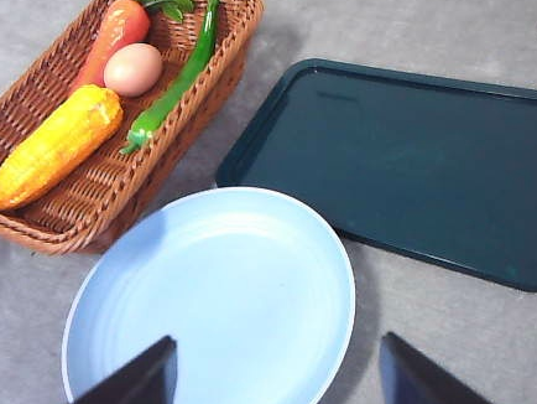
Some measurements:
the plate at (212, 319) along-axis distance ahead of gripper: 231 millimetres
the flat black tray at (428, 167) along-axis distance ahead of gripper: 287 millimetres
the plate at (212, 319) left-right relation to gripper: Left
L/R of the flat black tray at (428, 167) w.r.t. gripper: Right
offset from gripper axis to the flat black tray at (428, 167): 110 millimetres to the right and 41 millimetres down
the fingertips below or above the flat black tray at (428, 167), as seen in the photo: Below
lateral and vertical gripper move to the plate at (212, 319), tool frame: 46 millimetres to the left and 133 millimetres down
